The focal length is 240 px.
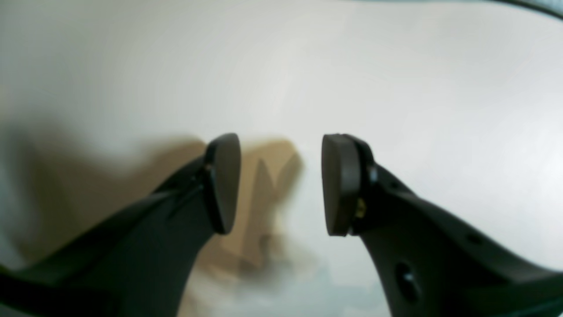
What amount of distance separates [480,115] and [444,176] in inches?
1.48

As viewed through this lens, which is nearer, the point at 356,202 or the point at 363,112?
the point at 356,202

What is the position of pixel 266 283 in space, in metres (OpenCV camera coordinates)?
(-0.012, 0.076, 0.148)

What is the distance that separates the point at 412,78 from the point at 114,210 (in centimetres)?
20.6

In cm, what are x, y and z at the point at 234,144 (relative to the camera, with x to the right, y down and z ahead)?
(-2.4, -0.8, 11.1)

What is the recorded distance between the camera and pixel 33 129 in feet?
0.56

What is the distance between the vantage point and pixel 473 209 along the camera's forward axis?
0.425ft

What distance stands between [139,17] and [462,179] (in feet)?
0.72

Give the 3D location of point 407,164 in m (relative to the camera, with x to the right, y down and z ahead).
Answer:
(0.068, 0.002, 0.133)

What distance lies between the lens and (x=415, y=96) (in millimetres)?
131

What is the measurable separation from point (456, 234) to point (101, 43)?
0.22 meters

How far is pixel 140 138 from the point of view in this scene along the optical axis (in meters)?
0.16

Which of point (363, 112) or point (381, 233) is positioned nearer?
point (381, 233)

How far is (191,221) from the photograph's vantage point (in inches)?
3.16

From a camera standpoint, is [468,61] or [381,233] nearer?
[381,233]

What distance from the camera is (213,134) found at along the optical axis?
0.15 meters

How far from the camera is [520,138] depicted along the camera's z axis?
0.13 m

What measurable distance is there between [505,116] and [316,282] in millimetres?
140

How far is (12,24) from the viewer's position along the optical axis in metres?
0.17

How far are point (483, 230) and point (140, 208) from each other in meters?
0.16

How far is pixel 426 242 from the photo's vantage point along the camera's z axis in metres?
0.06
